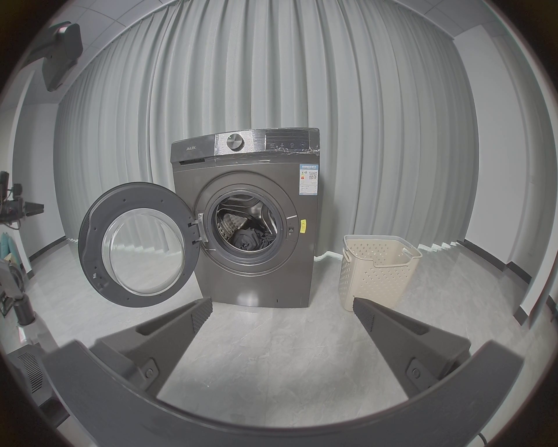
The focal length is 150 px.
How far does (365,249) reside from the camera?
0.811 metres

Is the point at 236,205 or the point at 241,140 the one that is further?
the point at 236,205

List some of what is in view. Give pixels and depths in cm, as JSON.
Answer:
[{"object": "basket", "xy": [377, 270], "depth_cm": 58.8}, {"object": "clothes", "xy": [250, 237], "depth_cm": 75.9}]

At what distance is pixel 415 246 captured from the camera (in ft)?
3.887

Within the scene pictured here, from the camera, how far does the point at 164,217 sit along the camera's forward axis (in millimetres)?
460

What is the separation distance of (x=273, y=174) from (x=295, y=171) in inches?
3.07

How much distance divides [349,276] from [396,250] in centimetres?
38.6

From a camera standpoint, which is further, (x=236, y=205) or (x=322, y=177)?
(x=322, y=177)

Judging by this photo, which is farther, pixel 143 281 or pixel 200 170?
pixel 143 281

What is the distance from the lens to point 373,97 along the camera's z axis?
0.797 m

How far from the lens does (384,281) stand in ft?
1.977

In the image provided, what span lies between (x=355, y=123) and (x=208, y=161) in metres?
1.012

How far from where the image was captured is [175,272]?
0.519 meters

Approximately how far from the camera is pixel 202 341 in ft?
1.775

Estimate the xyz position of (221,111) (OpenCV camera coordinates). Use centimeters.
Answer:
(-41.4, -81.0, 90.0)

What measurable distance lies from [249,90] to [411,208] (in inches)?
63.73

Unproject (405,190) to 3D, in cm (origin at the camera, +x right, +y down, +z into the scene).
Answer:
(106.7, -27.3, 102.7)

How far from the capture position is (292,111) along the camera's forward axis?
34.48 inches
